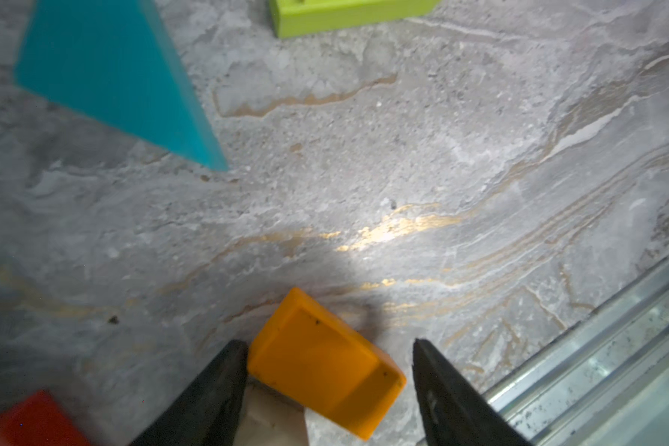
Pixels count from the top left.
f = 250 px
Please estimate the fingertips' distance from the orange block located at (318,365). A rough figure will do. 1 centimeter
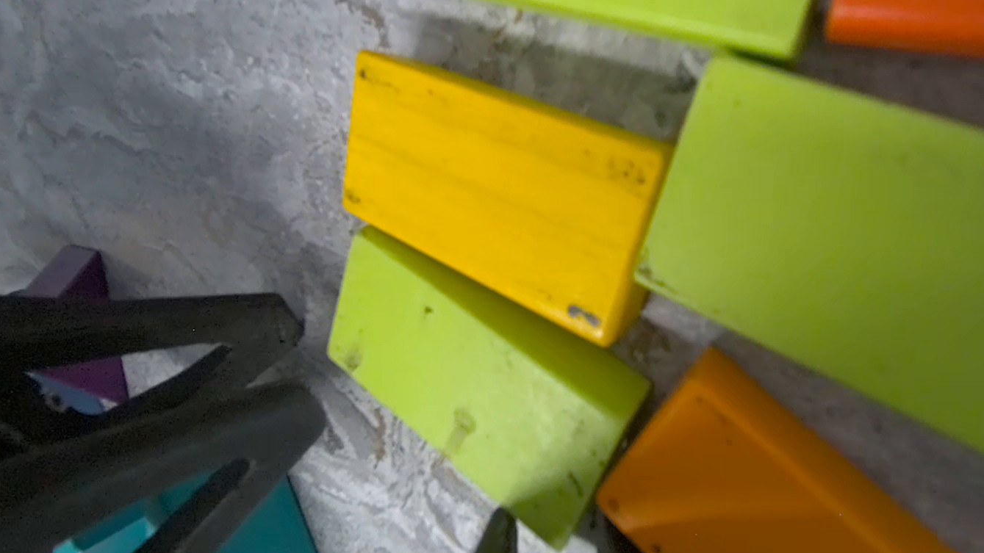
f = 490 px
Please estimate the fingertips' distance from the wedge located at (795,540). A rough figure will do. 4 centimeters
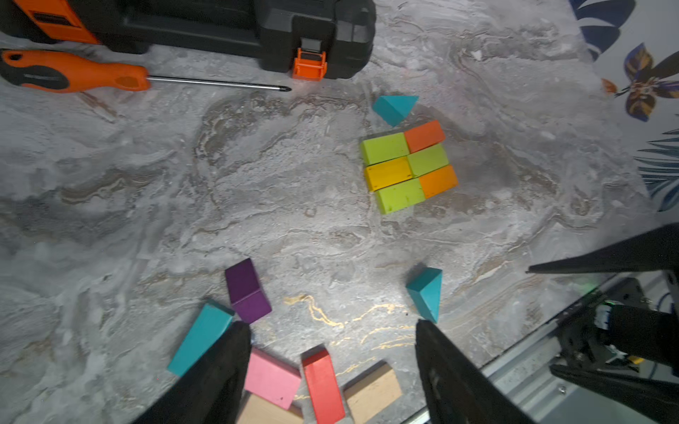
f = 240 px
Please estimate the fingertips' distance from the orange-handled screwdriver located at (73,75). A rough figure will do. 31 centimeters
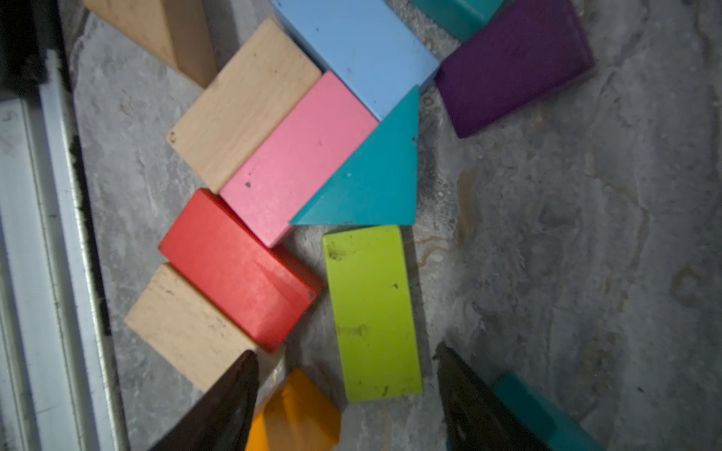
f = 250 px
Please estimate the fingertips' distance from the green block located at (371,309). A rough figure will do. 2 centimeters
